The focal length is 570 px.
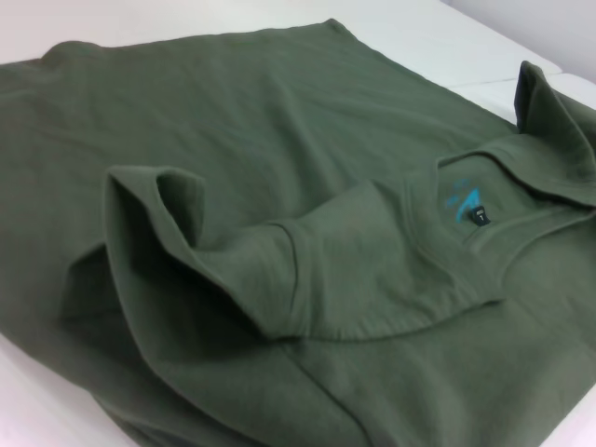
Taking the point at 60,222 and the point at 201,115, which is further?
the point at 201,115

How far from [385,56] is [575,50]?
0.369m

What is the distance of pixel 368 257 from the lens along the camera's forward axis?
33.3 centimetres

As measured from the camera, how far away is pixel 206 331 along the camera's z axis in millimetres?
261

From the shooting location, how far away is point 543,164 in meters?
0.490

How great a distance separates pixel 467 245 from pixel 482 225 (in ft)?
0.116

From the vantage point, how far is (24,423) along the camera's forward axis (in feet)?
0.687

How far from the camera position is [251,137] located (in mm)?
420

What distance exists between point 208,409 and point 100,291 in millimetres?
77

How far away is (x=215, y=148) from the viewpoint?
0.395 meters

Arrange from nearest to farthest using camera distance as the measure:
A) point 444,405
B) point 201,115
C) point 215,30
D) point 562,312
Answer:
point 444,405 → point 562,312 → point 201,115 → point 215,30

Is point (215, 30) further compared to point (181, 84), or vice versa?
point (215, 30)

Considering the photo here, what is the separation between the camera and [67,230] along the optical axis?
292 mm

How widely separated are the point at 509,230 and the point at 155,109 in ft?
0.880

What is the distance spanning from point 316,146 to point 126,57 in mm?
180

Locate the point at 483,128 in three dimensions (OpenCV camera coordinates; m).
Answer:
(0.182, -0.094, 0.541)

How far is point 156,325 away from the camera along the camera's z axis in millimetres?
251

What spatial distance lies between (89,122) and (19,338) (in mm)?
187

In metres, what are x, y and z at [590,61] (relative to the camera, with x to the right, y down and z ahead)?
(0.434, -0.241, 0.832)

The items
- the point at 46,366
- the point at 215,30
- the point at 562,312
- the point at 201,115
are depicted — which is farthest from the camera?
the point at 215,30

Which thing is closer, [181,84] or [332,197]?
[332,197]

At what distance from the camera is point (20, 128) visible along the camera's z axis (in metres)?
0.354

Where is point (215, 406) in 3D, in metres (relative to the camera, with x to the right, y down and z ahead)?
(-0.031, 0.073, 0.231)
